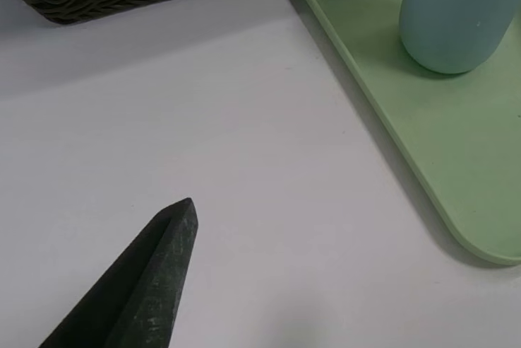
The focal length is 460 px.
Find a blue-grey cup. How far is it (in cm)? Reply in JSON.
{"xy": [459, 5], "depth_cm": 24.7}
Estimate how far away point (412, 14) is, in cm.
27.5
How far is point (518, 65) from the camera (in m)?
0.306
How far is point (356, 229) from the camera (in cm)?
24.8
